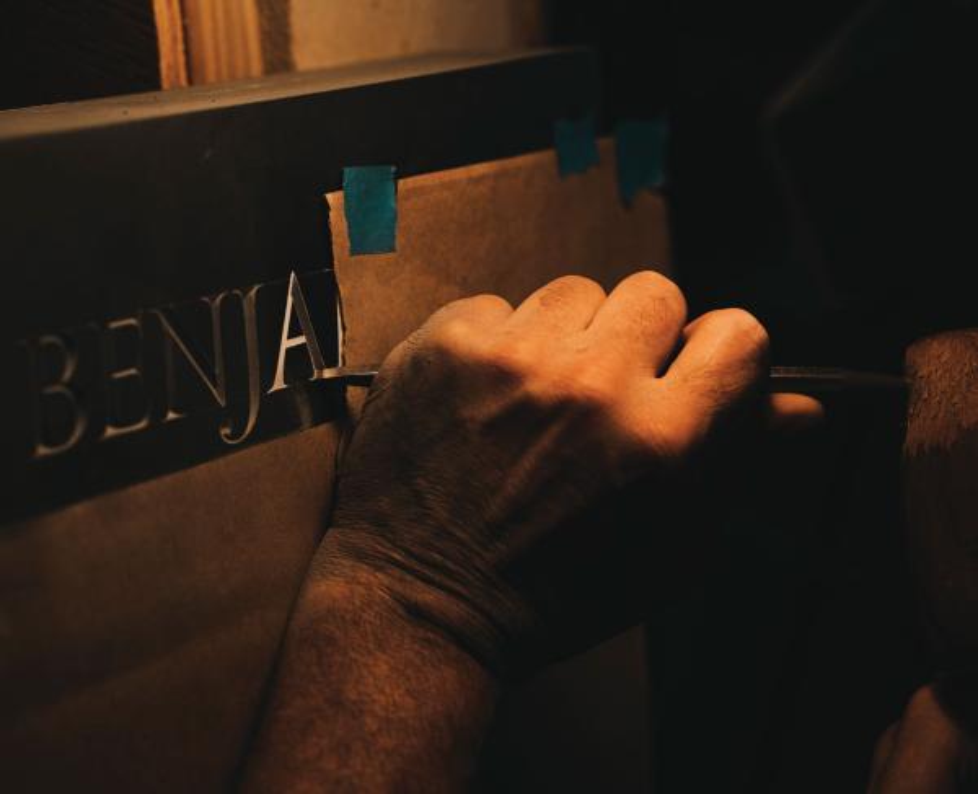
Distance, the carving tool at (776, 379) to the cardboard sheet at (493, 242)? About 0.098 metres.
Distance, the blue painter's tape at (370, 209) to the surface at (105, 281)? About 0.081 metres.
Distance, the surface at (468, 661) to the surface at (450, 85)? About 0.159 metres.
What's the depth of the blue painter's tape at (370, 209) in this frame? Close to 0.444 metres.
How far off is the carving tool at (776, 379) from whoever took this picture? It's about 0.432 metres away.
